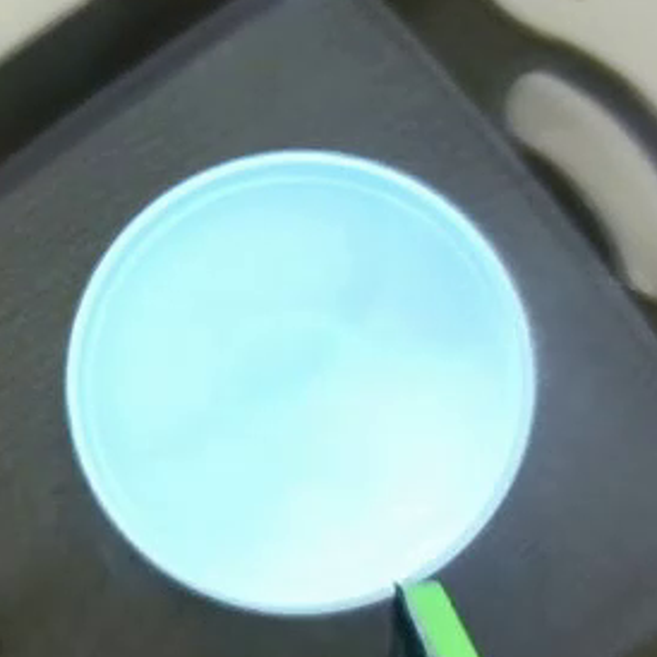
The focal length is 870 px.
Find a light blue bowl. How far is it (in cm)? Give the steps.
Pixel: (300, 382)
Edges: (65, 382), (533, 382)
Size in the image = 533 - 65 = 468 px
Physical size ≈ 11.4 cm
Depth = focal length · physical size / size in the image = 870 · 11.4 / 468 = 21.2 cm
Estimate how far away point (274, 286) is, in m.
0.213
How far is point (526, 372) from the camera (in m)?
0.204
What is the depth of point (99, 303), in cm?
21.3
